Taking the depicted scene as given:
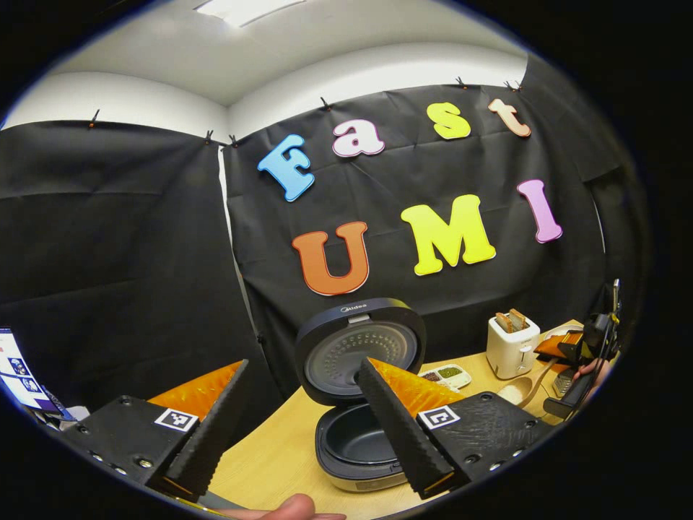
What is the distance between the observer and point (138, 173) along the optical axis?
0.541 metres

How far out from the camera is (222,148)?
997 mm

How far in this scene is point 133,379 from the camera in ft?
1.306

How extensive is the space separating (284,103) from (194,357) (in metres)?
1.823

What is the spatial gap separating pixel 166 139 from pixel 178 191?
308 mm

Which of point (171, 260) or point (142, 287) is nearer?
point (142, 287)

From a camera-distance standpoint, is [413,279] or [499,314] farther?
[413,279]

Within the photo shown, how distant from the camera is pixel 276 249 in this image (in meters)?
0.957

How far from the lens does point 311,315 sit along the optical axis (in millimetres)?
924

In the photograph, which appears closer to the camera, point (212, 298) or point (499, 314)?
point (499, 314)

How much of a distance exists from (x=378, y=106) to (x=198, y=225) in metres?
1.064

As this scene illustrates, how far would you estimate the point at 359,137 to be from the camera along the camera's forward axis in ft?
2.981

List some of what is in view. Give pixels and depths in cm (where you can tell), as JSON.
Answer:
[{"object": "spoon", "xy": [518, 390]}, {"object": "screen", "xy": [12, 367]}, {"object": "rice cooker", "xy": [356, 443]}, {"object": "small divided dish", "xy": [446, 374], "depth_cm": 56.2}, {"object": "toaster", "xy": [511, 347]}]

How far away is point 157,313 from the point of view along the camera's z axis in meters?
0.569

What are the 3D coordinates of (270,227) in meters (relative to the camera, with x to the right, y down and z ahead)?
(-0.333, -0.163, 0.968)

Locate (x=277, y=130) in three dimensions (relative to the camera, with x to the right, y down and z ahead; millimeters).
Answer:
(-328, -769, 984)

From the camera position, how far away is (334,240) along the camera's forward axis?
3.035 ft

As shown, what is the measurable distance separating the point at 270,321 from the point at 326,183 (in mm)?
740
